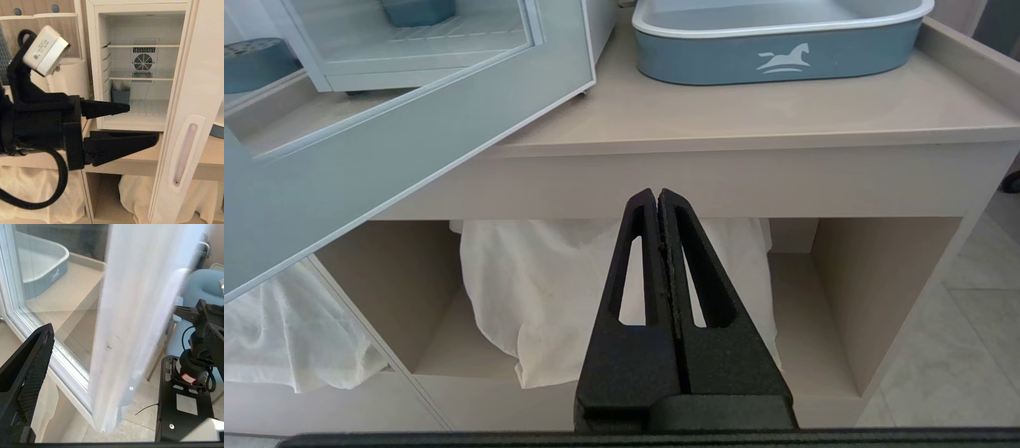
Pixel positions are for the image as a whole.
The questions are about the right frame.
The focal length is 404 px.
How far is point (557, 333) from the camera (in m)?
0.717
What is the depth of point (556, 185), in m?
0.434
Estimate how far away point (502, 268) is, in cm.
67.3
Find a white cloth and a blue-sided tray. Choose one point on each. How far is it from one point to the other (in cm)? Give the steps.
White cloth: at (573, 299), depth ≈ 68.1 cm
Blue-sided tray: at (777, 36), depth ≈ 42.5 cm
Gap in the image plane ≈ 41.0 cm
Depth gap = 68.1 - 42.5 = 25.6 cm
Total distance = √(gap in the image plane² + depth gap²) = √(41.0² + 25.6²) = 48.3 cm
